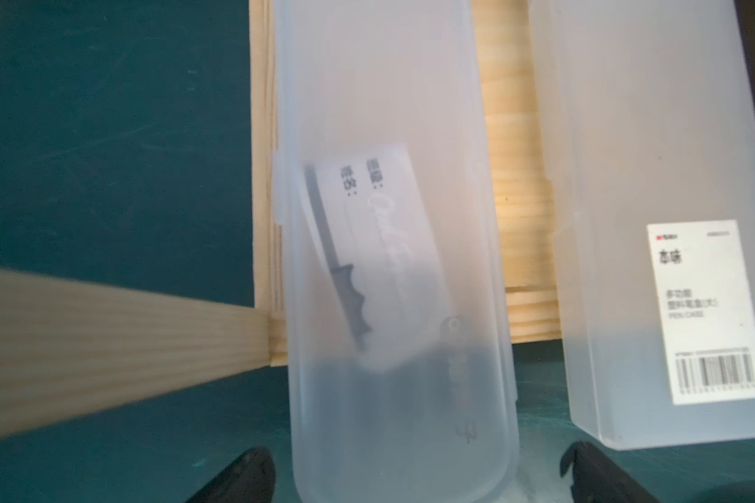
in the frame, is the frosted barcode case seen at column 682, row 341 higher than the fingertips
Yes
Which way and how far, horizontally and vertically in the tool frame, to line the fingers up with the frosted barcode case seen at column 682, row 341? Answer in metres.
Right: 0.083 metres, up: 0.026 metres
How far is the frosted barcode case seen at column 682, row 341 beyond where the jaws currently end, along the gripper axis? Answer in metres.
0.015 metres
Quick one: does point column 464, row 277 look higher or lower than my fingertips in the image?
Higher
